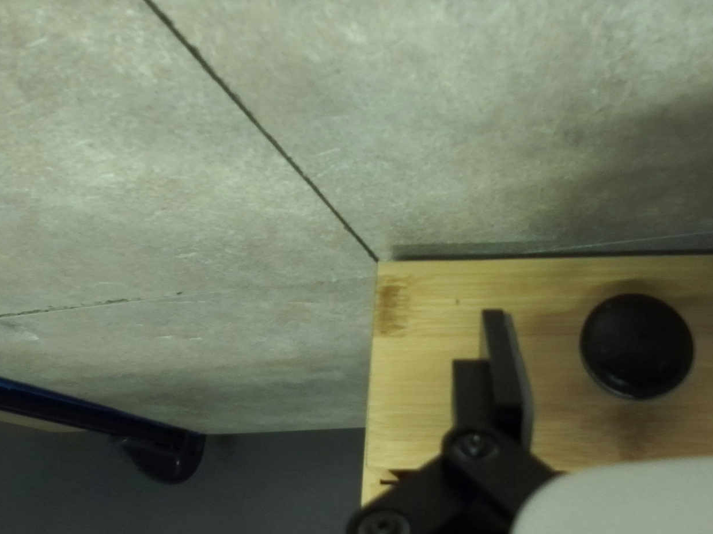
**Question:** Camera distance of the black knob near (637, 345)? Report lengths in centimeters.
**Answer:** 19.0 cm

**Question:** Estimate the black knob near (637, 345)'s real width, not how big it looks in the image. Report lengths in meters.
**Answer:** 0.034 m

